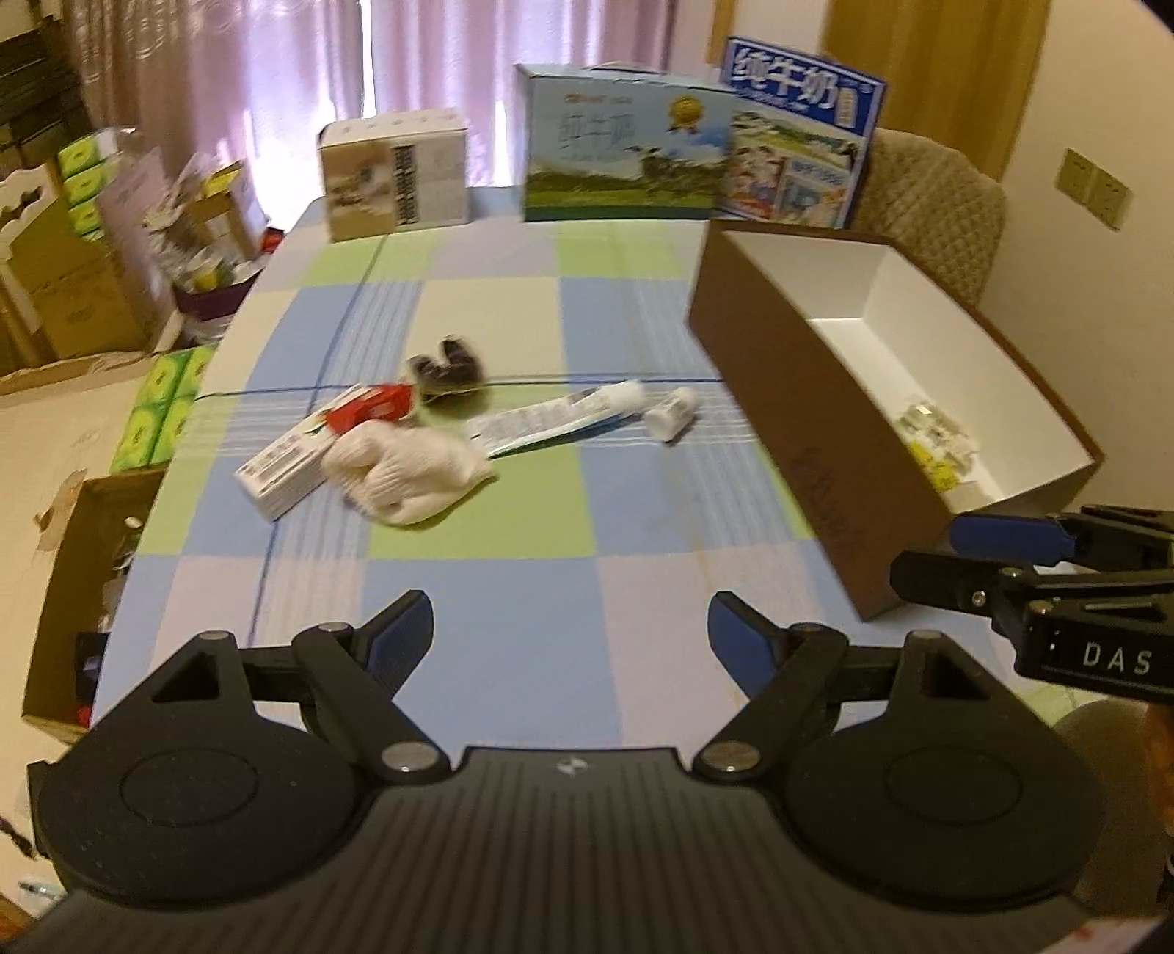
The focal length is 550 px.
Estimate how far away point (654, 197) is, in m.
0.665
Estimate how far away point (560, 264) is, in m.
0.588
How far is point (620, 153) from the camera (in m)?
0.606
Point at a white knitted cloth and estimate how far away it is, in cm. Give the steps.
Pixel: (401, 475)
Edges: (371, 420), (438, 513)
Span in the image = sqrt((438 - 371)^2 + (513 - 420)^2) = 115 px
True span ≈ 7.3 cm
Depth = focal length * true span / span in the image = 550 * 7.3 / 115 = 34.9 cm
